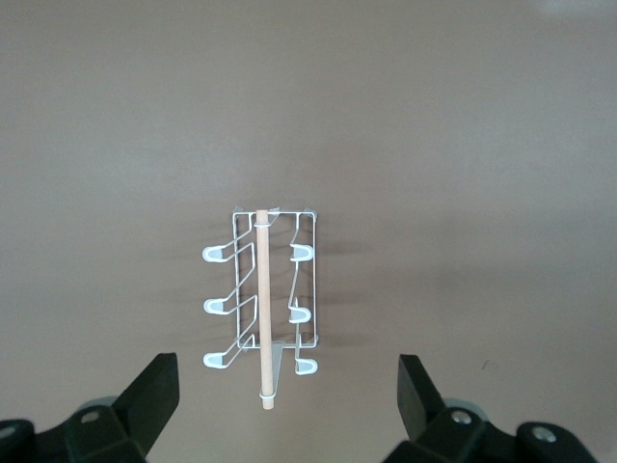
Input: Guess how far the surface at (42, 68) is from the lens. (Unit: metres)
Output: About 0.578 m.
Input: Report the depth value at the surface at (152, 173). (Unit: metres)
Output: About 0.601 m.
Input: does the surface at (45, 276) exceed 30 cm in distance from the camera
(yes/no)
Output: Yes.
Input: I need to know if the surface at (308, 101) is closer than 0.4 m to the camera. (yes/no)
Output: No.
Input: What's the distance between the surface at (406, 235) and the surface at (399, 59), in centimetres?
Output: About 27.9 cm.
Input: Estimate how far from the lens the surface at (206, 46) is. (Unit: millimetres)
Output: About 576 mm.
